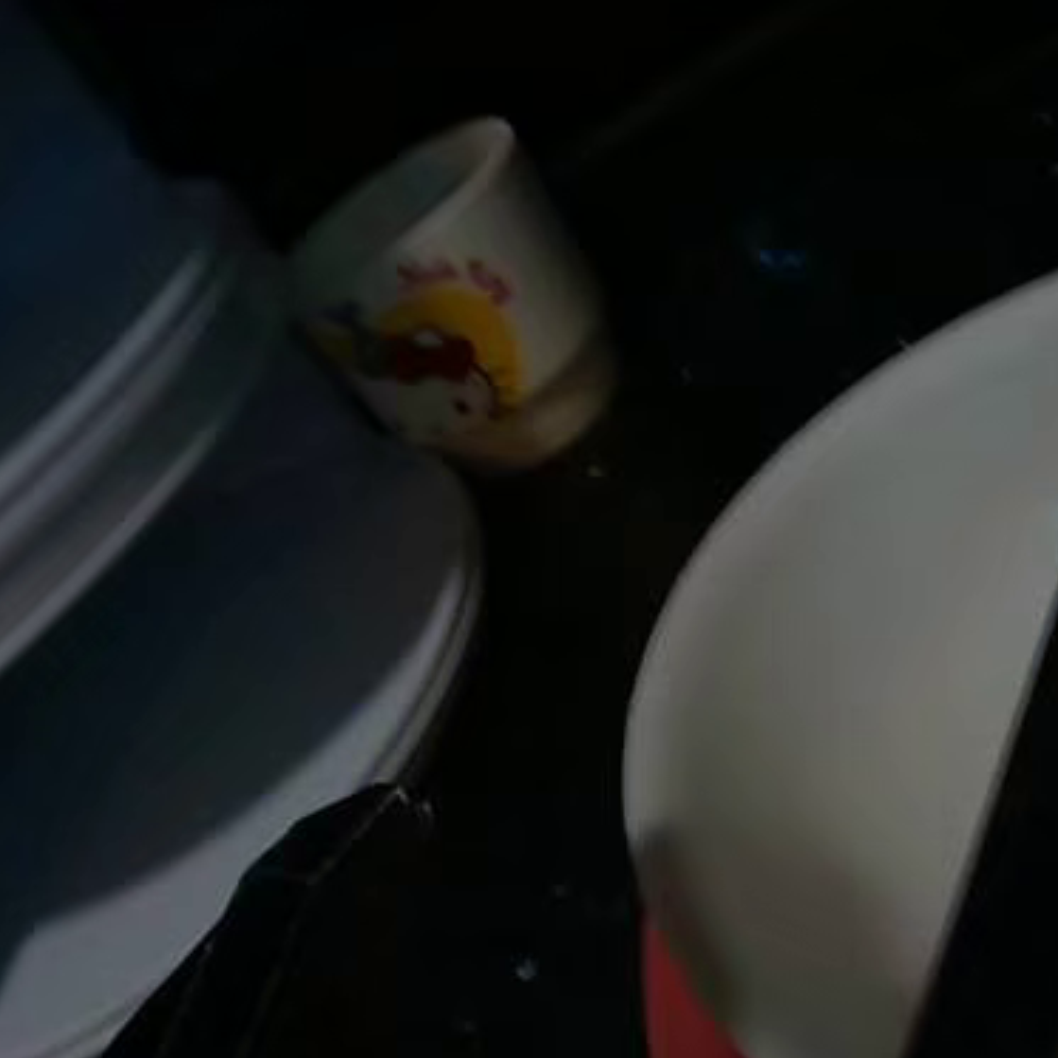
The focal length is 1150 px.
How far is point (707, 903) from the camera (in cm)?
14.6
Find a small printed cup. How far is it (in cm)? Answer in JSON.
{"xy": [446, 287], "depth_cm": 31.3}
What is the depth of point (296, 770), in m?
0.28
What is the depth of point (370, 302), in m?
0.32
